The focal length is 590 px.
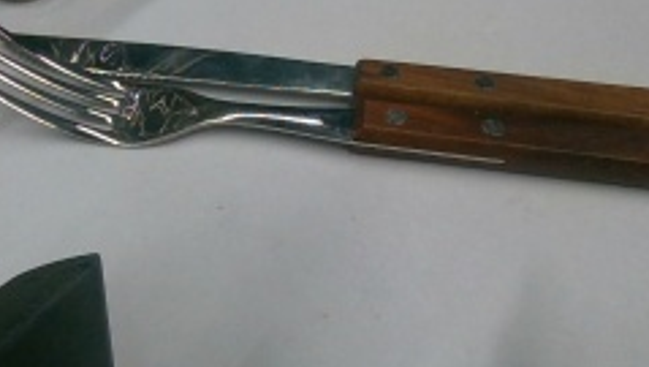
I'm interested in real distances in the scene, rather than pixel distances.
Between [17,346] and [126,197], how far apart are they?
0.297ft

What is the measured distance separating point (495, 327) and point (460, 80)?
0.238 ft

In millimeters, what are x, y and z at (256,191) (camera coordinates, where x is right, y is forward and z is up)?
(-18, 155, -2)

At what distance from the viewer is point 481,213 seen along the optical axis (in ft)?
0.51

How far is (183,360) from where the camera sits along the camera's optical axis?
4.90 inches

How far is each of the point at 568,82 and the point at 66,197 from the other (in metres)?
0.14

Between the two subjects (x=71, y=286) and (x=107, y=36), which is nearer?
(x=71, y=286)

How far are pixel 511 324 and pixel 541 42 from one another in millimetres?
111

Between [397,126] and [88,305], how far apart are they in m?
0.10

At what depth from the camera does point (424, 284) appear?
14.1 centimetres

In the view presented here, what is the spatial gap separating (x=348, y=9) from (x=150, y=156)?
0.295 feet

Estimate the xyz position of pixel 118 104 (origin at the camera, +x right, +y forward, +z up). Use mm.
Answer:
(-57, 168, 22)

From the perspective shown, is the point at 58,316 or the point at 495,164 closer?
the point at 58,316

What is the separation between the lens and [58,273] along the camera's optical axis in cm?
7.8

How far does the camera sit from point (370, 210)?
154 mm

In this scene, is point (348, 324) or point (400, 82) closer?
point (348, 324)

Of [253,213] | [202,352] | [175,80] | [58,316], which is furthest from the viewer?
[175,80]

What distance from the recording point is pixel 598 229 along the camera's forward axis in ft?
0.51

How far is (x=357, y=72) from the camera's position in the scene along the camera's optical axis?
0.563ft

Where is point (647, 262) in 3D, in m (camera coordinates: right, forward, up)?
(0.083, 0.149, -0.020)

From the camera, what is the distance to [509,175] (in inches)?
6.48

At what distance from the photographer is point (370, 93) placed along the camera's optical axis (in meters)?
0.17

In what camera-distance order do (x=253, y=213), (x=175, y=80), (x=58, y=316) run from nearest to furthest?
(x=58, y=316), (x=253, y=213), (x=175, y=80)
